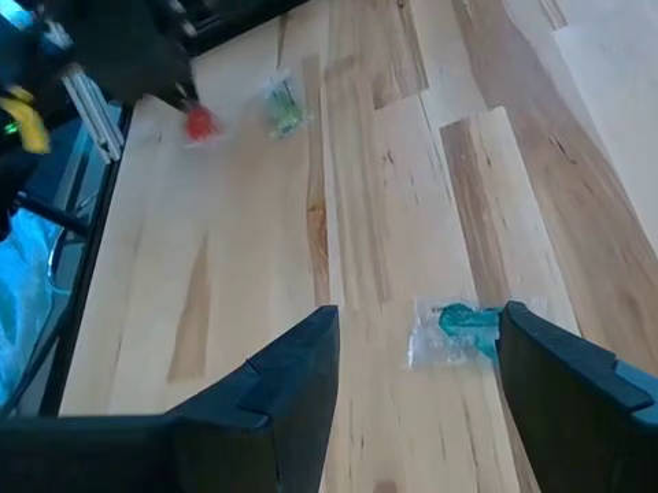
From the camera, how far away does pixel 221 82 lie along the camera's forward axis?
451 mm

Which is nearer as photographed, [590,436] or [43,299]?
[590,436]

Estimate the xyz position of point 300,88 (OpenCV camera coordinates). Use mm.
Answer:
(-23, -136, 387)

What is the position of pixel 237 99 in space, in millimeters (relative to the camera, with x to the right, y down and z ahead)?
(-83, -137, 425)

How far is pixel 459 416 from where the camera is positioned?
0.689 feet

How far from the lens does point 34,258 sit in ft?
6.703

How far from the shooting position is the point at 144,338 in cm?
34.1

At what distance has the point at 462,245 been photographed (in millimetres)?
248

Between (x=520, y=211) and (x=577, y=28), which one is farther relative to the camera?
(x=577, y=28)

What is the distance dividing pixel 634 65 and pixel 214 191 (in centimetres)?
31.2

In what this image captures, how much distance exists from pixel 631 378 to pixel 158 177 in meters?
0.426

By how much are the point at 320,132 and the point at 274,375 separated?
300mm

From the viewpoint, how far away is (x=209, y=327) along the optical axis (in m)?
0.315

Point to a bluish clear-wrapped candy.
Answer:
(459, 330)

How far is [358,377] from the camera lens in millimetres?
245

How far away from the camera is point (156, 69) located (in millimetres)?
298

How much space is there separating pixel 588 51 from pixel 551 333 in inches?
10.22

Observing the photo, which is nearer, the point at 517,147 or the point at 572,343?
the point at 572,343
